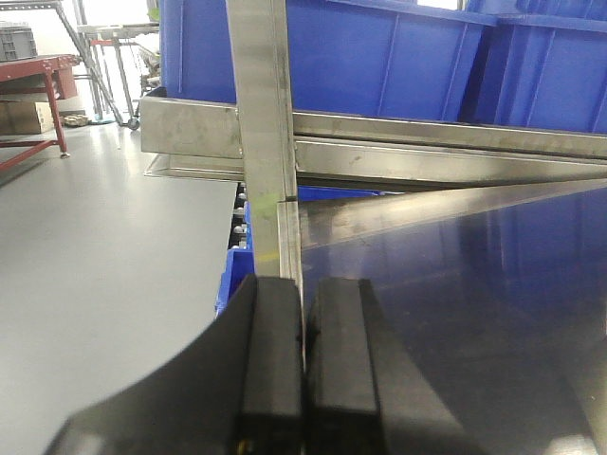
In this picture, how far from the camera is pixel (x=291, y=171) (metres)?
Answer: About 0.58 m.
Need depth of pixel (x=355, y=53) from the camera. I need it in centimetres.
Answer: About 66 cm.
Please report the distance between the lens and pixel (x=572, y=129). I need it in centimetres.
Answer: About 67 cm.
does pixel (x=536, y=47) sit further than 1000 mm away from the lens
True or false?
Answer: False.
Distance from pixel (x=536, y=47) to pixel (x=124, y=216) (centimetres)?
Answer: About 202 cm.
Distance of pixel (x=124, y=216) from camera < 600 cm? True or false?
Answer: True.
